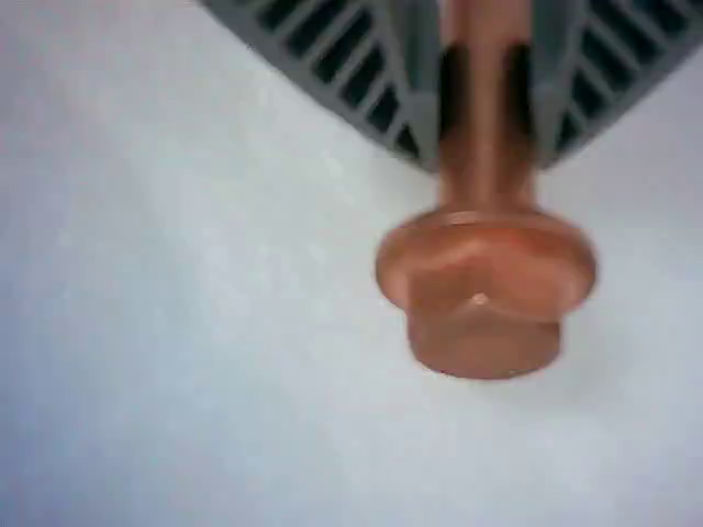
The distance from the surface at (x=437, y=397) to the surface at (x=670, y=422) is 6.7 cm.
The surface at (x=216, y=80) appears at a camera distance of 13.4 cm.
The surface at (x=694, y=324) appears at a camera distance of 13.3 cm.
